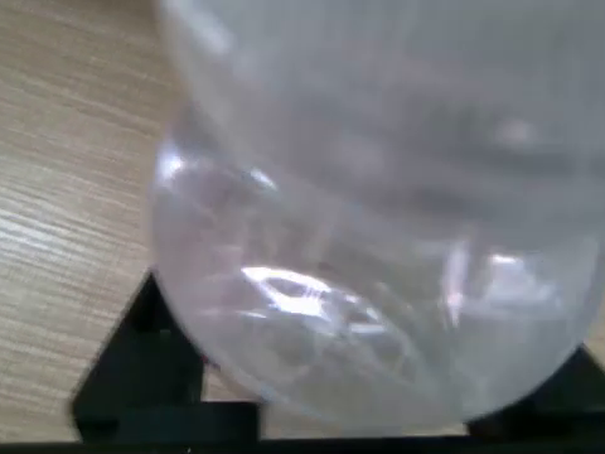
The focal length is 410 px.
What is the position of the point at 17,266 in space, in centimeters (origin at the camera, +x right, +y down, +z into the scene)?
(-13.0, 1.8, 17.8)

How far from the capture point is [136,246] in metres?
0.20

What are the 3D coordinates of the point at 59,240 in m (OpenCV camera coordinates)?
(-0.115, 0.006, 0.187)

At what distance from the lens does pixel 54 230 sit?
0.19 meters

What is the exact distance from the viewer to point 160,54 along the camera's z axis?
0.23 meters

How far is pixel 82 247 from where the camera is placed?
0.19 metres

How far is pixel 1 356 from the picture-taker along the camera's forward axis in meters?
0.17

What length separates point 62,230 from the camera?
0.19 meters

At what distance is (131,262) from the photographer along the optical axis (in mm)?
192

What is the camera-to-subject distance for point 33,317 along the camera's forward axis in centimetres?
17.3

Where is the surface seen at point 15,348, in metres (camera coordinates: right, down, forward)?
(-0.123, 0.052, 0.168)

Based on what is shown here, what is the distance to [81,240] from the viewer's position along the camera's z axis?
0.622 feet
